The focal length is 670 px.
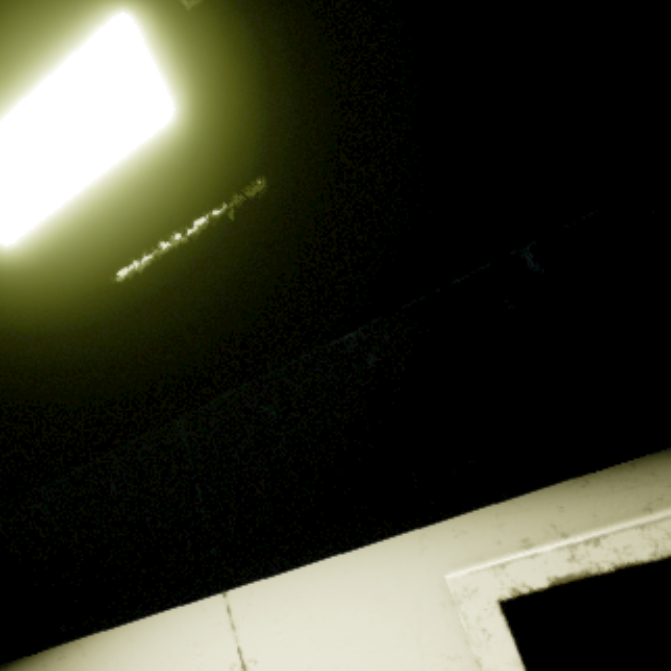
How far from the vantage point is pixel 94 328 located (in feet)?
3.82

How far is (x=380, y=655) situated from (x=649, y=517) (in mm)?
401

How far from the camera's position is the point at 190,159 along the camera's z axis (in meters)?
1.07

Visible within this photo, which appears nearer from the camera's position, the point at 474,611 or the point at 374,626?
the point at 474,611

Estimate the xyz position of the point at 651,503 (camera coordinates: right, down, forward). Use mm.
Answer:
(375, 209, 877)

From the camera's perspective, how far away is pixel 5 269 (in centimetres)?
115

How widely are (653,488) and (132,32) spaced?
952 millimetres

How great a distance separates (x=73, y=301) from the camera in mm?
1201

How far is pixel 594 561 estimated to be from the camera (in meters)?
0.87

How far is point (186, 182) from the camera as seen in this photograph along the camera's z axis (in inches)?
43.8

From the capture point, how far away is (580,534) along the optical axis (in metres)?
0.90

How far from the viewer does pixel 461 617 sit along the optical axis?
91 centimetres

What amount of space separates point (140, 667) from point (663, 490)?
34.3 inches

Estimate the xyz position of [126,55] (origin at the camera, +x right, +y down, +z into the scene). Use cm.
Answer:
(-32, -42, 100)

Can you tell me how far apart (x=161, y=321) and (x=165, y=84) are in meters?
0.36

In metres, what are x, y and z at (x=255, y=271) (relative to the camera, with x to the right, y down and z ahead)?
(-0.13, -0.10, 1.05)

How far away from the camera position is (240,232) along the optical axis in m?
1.08

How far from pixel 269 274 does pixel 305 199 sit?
0.40ft

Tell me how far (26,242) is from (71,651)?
0.78 m
